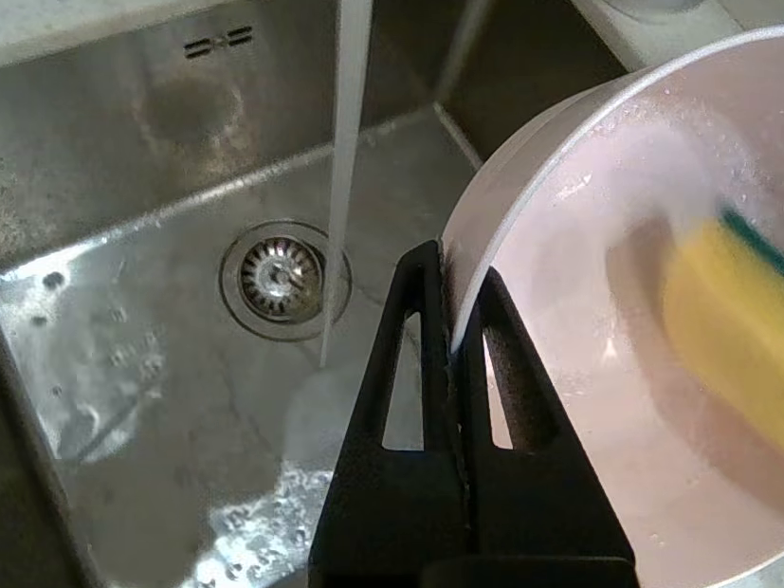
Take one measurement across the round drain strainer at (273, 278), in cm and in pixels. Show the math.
Actual size ≈ 11.2 cm
Edge pixels: (271, 338), (275, 221)
Size in pixels = √((275 − 271)² + (338 − 221)²) = 117 px
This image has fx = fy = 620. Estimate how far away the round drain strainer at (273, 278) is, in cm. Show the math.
Distance = focal length × actual size ÷ size in pixels = 620 × 11.2 ÷ 117 = 59.4 cm
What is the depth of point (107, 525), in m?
0.47
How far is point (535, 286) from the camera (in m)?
0.18
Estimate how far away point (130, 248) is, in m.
0.54
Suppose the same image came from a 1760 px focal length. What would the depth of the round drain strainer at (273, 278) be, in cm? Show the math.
Distance = focal length × actual size ÷ size in pixels = 1760 × 11.2 ÷ 117 = 168.5 cm
